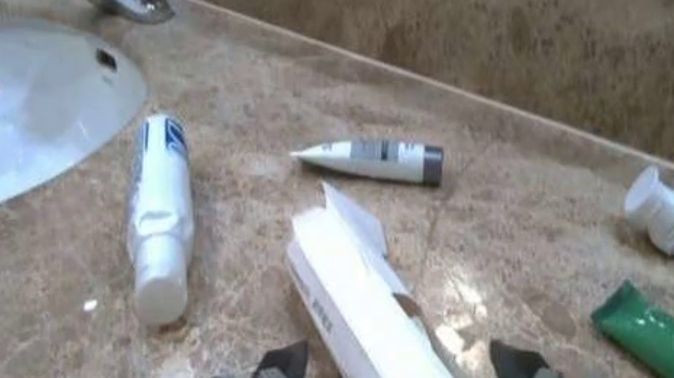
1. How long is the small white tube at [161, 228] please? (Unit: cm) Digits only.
12.8
